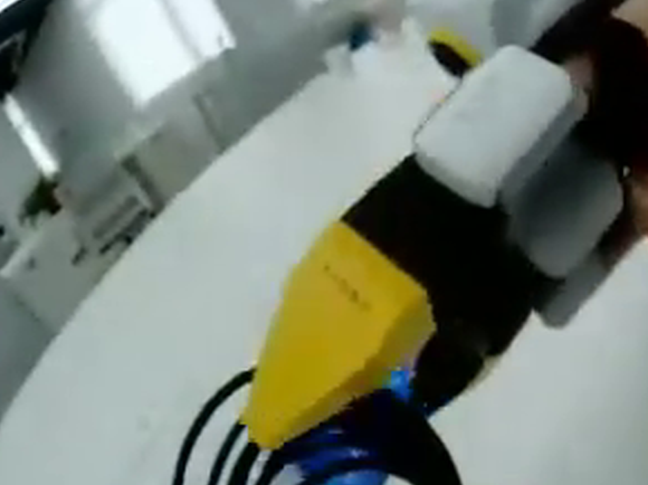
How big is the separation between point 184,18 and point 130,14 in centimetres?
68.5

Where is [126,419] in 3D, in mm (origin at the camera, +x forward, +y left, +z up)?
(498, 242, -192)

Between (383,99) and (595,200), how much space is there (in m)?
0.821

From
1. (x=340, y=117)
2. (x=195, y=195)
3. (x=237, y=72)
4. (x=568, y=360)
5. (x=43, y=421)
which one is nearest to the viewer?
(x=568, y=360)

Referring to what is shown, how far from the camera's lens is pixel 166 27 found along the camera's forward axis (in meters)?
3.208

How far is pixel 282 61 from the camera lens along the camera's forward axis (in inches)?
109.78

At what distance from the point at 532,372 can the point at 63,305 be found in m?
3.074

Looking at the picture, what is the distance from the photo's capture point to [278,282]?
21.03 inches

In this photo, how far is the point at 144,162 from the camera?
120.70 inches

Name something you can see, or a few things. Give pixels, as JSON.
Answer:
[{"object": "black coiled cable", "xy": [264, 474]}]

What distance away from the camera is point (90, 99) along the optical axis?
4.356m

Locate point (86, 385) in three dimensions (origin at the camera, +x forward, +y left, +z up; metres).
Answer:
(0.629, 0.369, -0.192)

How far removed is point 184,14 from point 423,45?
2.545 metres

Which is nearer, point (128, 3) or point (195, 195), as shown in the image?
point (195, 195)

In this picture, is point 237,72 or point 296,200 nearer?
point 296,200

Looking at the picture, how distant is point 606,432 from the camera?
21.6cm

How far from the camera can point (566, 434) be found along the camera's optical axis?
23.0 centimetres

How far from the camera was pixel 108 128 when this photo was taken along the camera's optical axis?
444.7cm
